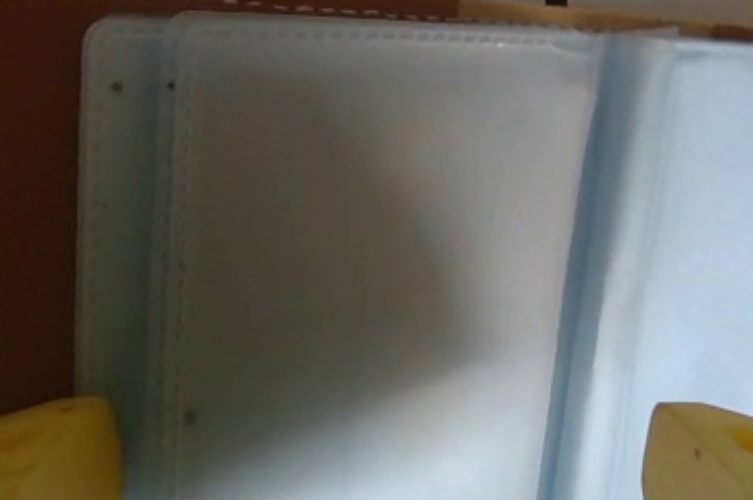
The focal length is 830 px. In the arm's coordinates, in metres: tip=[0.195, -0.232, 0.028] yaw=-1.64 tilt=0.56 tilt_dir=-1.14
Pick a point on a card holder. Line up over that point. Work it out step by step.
Card holder: pixel (380, 251)
Where the gripper would land: (349, 407)
Gap right in the picture ≈ 0.004 m
Gap up in the picture ≈ 0.020 m
Picture right, in the arm's axes = (cos(yaw), sin(yaw)) = (cos(-1.64), sin(-1.64)) = (-0.069, -0.998)
Picture up, in the arm's axes = (-sin(yaw), cos(yaw)) = (0.998, -0.069)
Move = gap right * picture right + gap up * picture up = 0.004 * (-0.069, -0.998) + 0.020 * (0.998, -0.069) = (0.020, -0.005) m
Target = tip + move = (0.195, -0.232) + (0.020, -0.005) = (0.215, -0.237) m
Length of the move = sqrt(0.020^2 + (-0.005)^2) = 0.021 m
Already lined up (within 0.02 m)? 0.021 >= 0.02, so no
